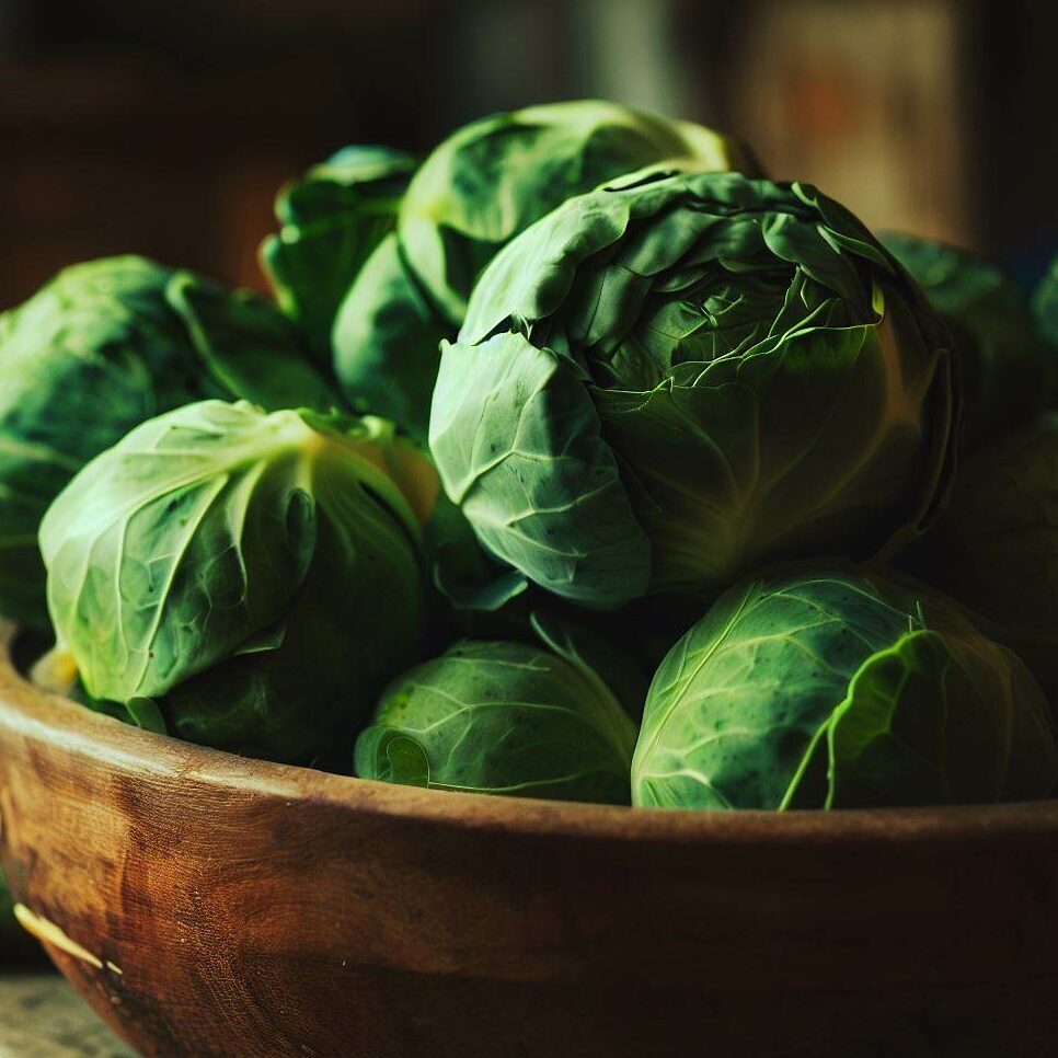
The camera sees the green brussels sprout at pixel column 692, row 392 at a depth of 159 mm.
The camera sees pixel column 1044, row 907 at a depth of 143 mm.
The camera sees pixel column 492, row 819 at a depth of 146 mm.
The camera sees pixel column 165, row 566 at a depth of 170 mm.
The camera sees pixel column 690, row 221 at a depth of 168 mm.
